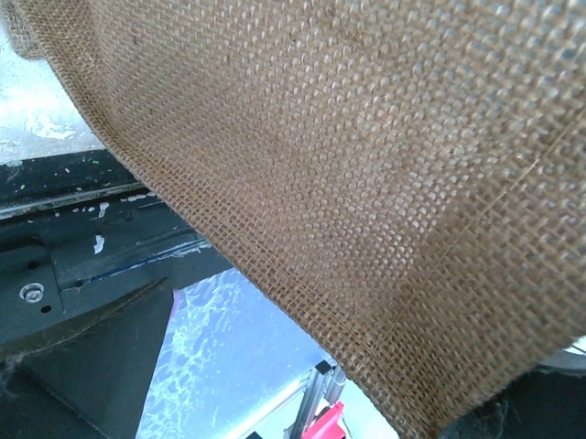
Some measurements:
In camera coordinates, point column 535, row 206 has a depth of 0.060 m.
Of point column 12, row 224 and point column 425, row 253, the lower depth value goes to point column 425, row 253.
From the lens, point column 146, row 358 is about 0.121 m away.
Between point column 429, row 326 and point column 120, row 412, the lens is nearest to point column 429, row 326.
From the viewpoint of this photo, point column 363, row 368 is 0.090 m away.
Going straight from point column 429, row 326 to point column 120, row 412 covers 0.091 m.
